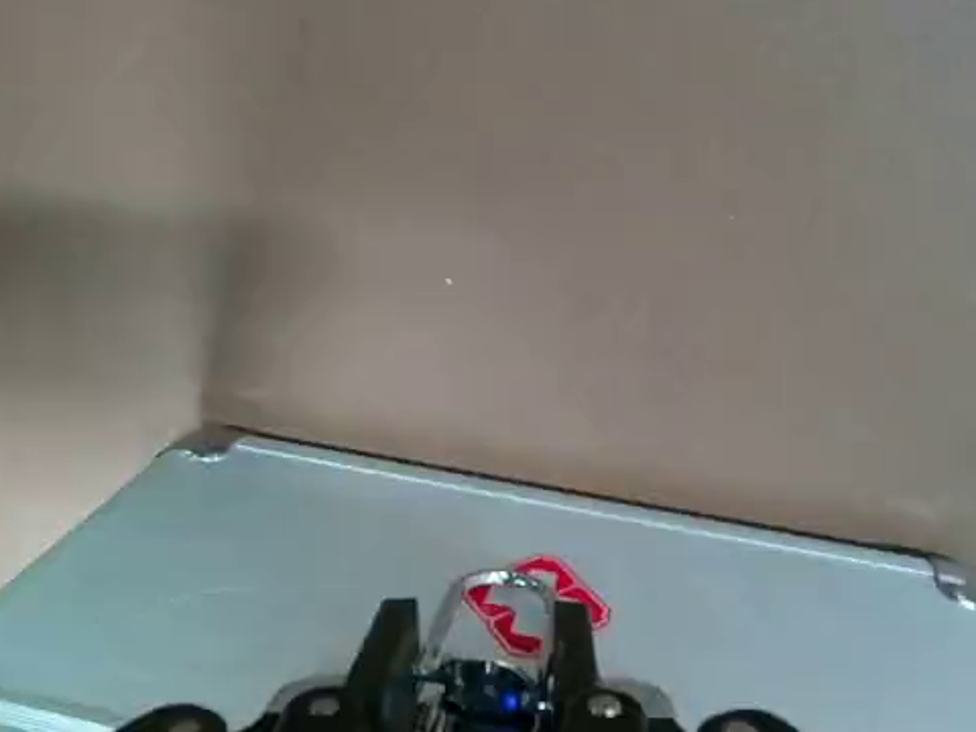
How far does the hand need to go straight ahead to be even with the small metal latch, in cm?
2 centimetres

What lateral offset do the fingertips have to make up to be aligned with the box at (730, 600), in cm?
Right by 6 centimetres

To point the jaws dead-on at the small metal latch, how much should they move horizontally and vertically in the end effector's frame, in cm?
Left by 0 centimetres, then down by 1 centimetre

